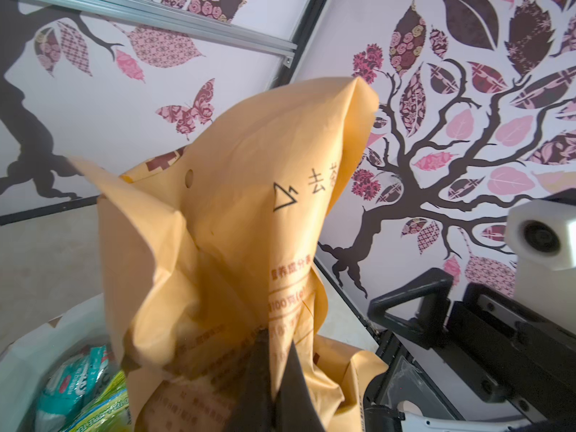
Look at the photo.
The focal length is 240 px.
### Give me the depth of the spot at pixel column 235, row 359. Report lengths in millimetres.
Looks like 93 millimetres.

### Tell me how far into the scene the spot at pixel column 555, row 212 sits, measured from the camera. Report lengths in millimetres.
It's roughly 150 millimetres from the lens.

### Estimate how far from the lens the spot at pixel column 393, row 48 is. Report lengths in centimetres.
That's 56.8 centimetres.

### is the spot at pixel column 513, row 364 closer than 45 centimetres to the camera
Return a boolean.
true

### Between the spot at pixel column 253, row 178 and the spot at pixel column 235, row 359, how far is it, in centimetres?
The distance is about 6.5 centimetres.

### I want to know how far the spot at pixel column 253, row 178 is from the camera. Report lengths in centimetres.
I'd estimate 8.2 centimetres.

